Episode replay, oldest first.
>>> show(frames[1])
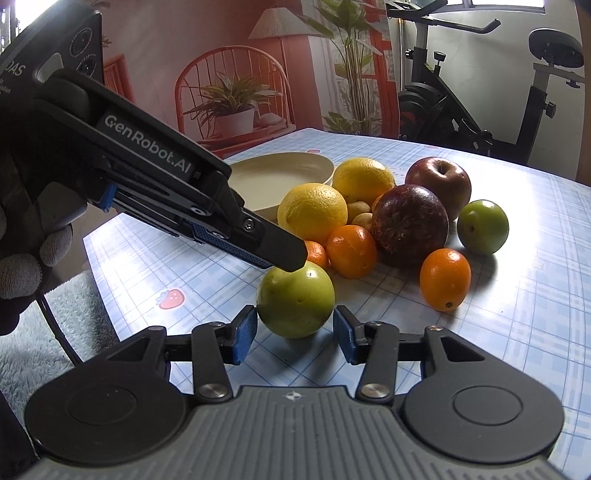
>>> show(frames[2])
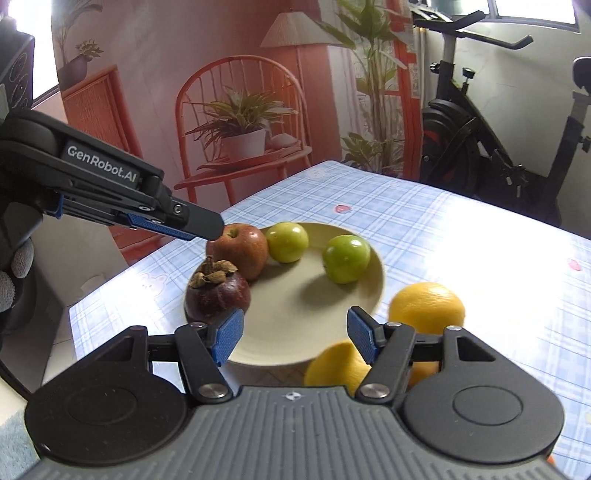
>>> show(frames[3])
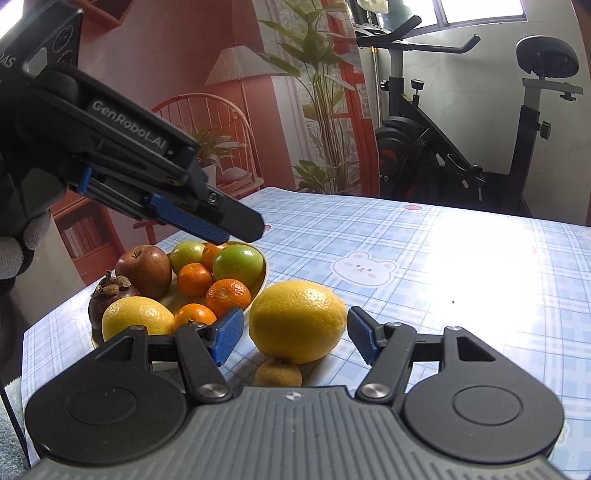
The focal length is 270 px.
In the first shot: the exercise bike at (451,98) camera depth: 87.1 centimetres
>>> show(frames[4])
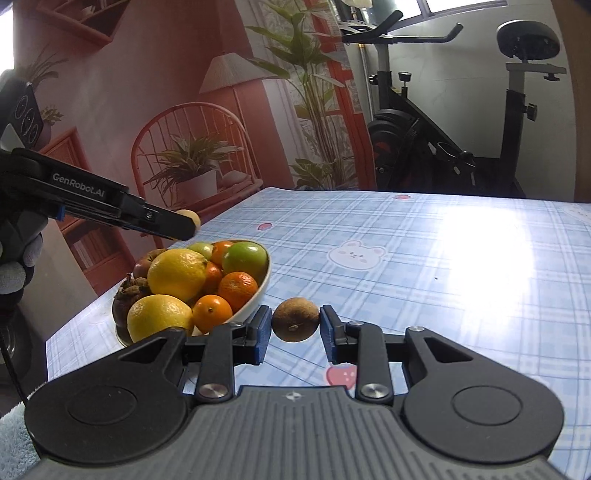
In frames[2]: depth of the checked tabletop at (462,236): 30.2 centimetres
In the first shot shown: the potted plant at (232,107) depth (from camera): 85.2 centimetres
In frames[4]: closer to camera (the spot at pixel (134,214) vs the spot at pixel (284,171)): the spot at pixel (134,214)
